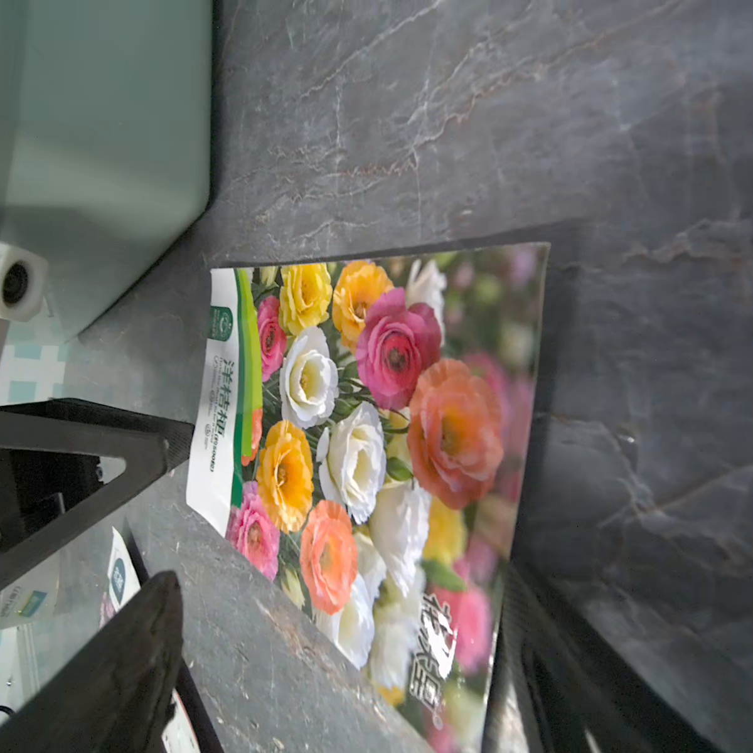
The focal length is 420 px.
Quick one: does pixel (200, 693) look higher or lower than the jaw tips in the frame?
In the frame, pixel (200, 693) appears lower than the jaw tips.
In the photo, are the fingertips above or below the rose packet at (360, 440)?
In the photo, the fingertips are below the rose packet at (360, 440).
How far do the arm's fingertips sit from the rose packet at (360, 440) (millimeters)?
53 millimeters from the fingertips.
